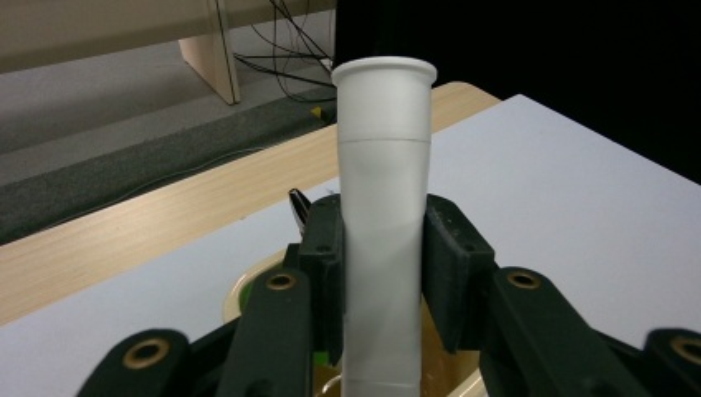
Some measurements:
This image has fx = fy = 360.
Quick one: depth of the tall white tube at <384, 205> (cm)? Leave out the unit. 8.8
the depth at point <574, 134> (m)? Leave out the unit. 0.417
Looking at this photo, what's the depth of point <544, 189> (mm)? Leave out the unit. 348
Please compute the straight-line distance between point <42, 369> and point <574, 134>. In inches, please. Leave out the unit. 20.5
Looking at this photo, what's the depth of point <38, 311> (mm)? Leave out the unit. 236
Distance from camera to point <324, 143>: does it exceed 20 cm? Yes
